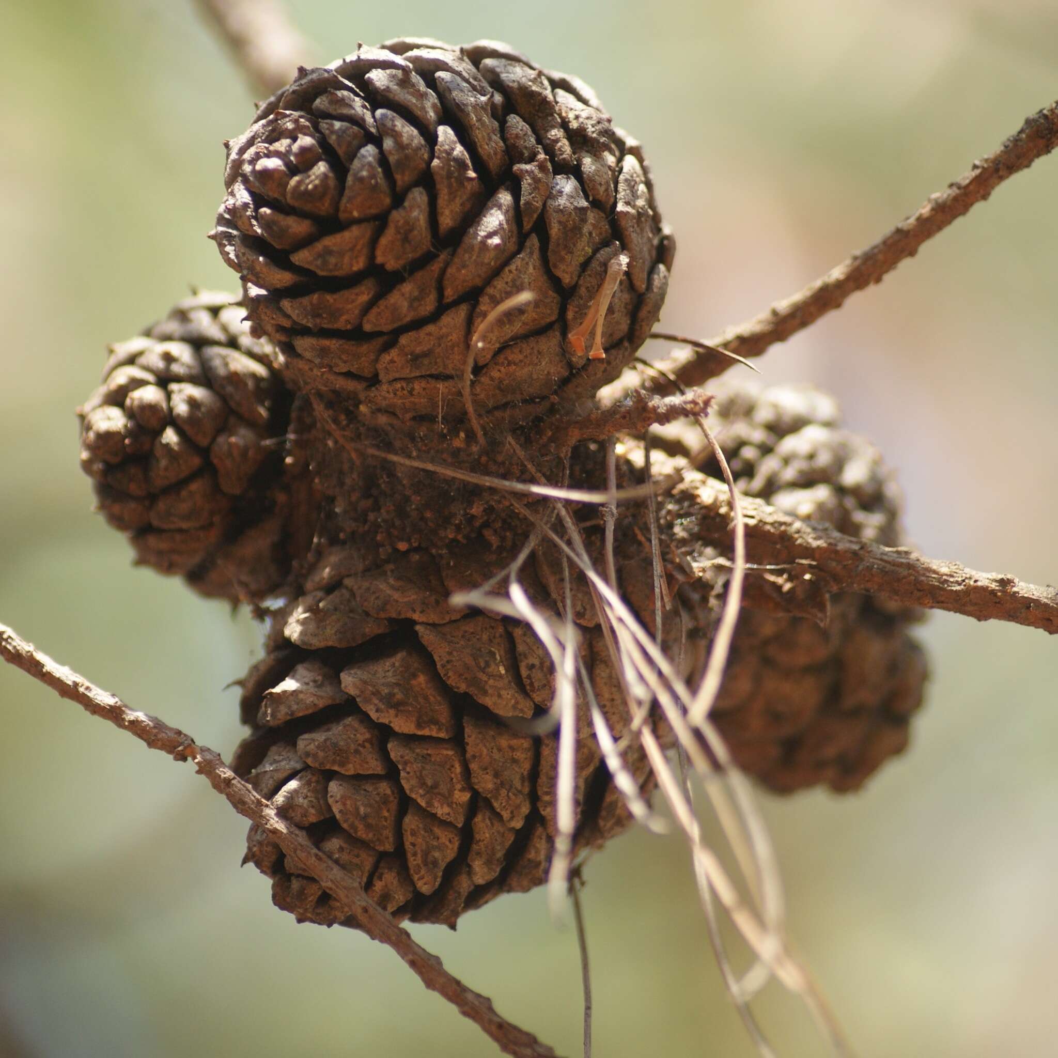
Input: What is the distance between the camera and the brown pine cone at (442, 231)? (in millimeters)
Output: 146 millimeters
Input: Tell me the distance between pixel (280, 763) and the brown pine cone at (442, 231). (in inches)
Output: 2.5 inches
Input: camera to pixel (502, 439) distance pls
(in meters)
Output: 0.159 meters
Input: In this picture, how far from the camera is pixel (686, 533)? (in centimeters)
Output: 17.3 centimeters
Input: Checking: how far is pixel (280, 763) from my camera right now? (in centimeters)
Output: 15.4 centimeters
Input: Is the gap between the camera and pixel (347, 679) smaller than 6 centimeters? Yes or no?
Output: no
